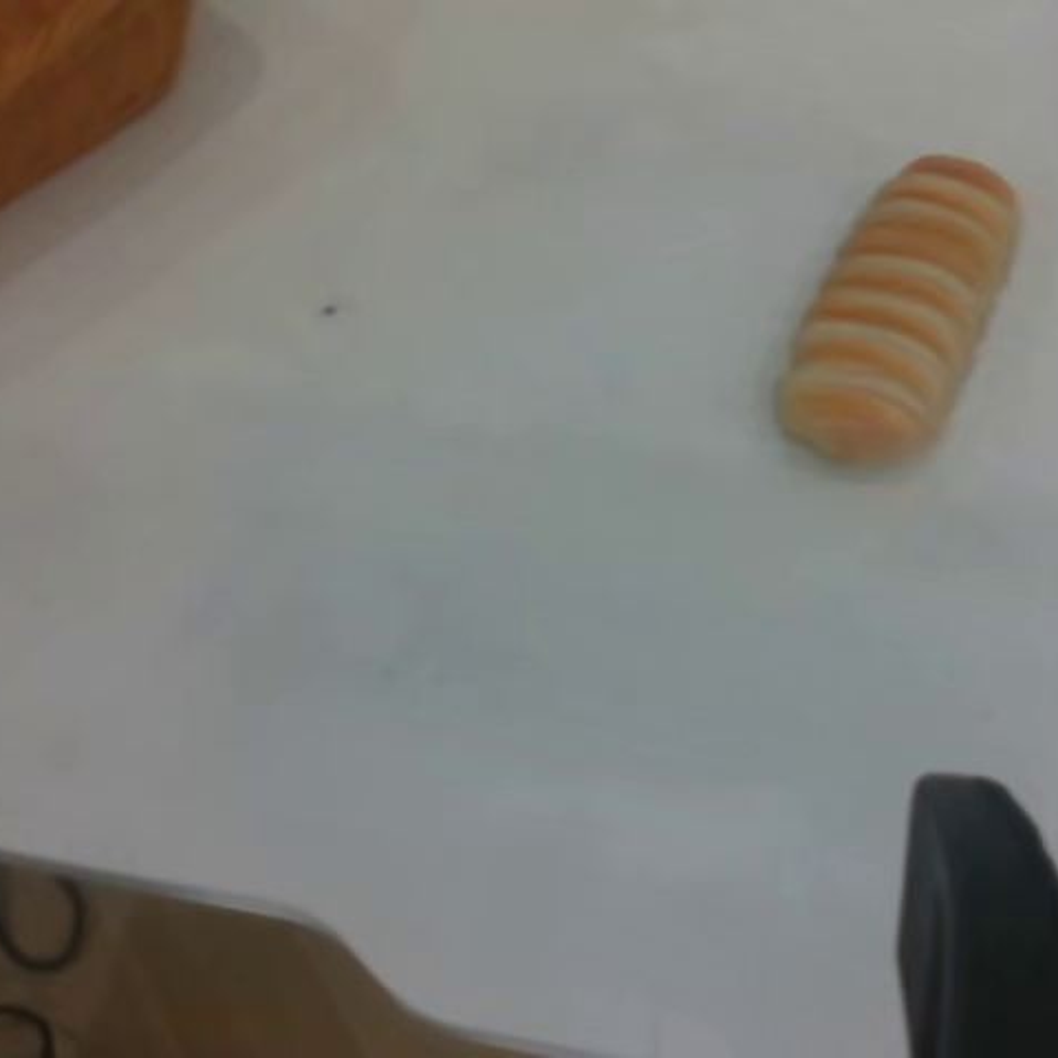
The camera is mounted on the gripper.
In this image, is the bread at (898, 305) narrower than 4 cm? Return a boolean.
false

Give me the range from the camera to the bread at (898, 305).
The bread at (898, 305) lies at roughly 49.1 cm from the camera.

